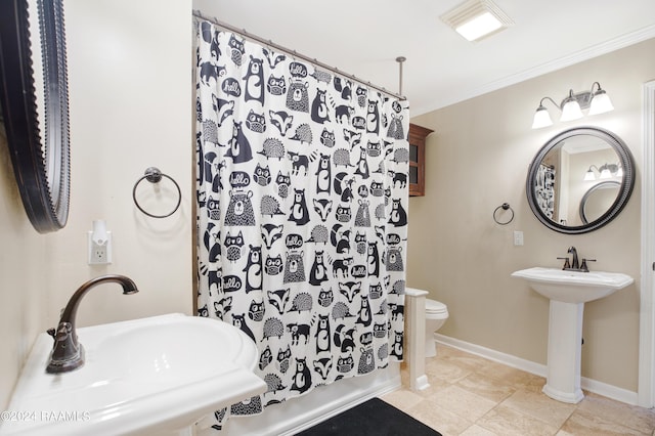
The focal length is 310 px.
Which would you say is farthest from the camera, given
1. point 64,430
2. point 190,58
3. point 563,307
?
point 563,307

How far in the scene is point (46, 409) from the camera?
0.56 m

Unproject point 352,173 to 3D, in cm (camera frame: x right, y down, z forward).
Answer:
(16, -29, 202)

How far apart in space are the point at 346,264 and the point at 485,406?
1329mm

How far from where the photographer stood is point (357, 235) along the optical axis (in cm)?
204

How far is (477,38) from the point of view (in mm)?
2027

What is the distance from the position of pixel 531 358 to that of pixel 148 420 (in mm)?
2941

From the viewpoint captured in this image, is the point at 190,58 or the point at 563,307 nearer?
the point at 190,58

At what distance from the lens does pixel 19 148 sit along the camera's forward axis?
21.4 inches

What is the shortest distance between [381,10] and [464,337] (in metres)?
2.84

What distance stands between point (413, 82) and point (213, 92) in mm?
1986

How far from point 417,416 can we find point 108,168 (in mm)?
2137

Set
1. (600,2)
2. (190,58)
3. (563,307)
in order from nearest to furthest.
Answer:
1. (190,58)
2. (600,2)
3. (563,307)

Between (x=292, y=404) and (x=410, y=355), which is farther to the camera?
(x=410, y=355)

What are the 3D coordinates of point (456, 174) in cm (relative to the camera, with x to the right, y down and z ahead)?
(128, -43, 309)

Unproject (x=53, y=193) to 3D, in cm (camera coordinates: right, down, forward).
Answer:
(-66, -6, 75)

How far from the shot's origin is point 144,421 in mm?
540

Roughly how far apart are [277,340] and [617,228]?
2.41m

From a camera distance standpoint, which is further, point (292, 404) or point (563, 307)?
point (563, 307)

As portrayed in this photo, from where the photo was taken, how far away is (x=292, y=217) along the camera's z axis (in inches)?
69.4

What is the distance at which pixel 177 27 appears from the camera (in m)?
1.26

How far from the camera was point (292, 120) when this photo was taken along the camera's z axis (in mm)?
1760

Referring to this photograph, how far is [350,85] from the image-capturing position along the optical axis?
6.65 feet
